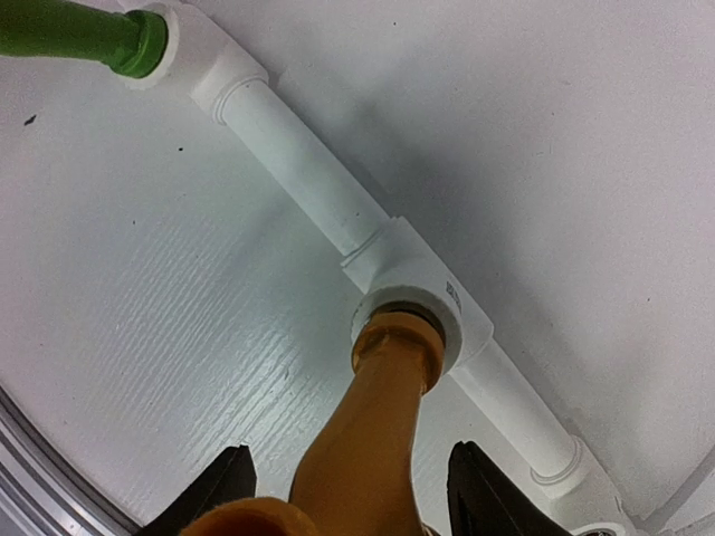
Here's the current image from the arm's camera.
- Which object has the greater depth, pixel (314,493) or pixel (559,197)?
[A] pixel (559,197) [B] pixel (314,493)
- A
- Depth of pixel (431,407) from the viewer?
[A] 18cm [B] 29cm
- A
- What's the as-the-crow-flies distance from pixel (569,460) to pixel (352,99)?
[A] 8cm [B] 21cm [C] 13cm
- B
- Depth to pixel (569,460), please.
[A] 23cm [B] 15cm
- B
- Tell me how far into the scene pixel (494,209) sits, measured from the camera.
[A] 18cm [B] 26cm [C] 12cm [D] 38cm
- A
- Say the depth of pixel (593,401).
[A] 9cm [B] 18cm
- B
